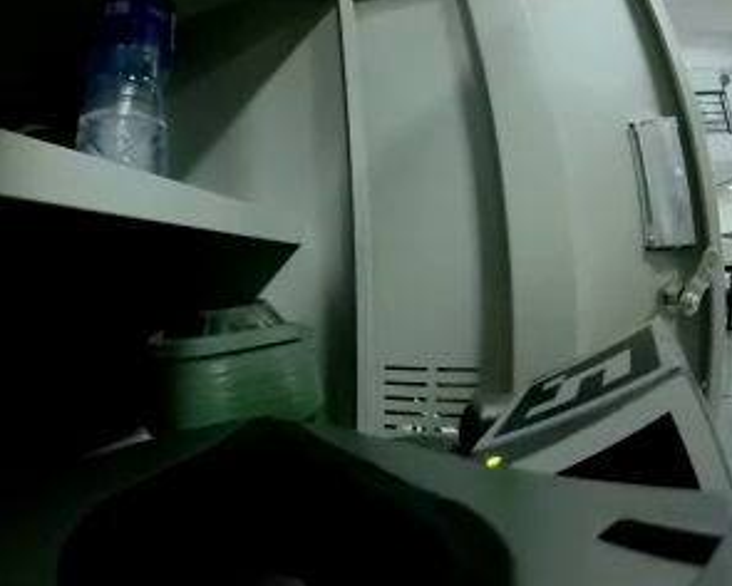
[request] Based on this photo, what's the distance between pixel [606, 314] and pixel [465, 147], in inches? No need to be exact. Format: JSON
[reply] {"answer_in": 6}
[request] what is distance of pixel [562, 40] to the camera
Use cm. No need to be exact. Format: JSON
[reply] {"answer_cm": 24}
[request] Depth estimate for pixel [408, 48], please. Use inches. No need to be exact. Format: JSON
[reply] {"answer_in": 10}
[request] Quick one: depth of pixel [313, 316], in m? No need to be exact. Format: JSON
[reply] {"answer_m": 0.29}
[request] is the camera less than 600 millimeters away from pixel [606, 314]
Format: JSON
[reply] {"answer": true}
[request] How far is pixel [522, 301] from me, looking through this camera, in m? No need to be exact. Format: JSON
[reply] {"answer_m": 0.25}
